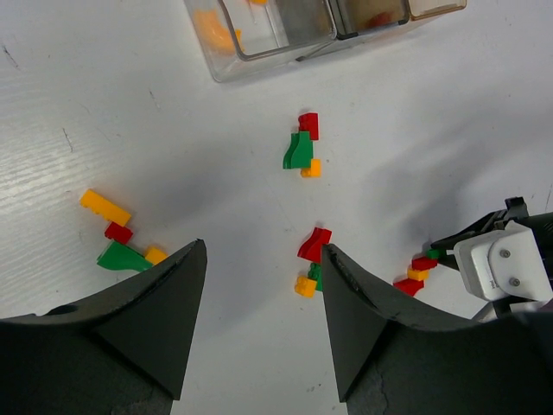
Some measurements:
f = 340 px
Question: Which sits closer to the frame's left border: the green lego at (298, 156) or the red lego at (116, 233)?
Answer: The red lego.

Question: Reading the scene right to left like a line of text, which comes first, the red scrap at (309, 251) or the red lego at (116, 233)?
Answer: The red scrap.

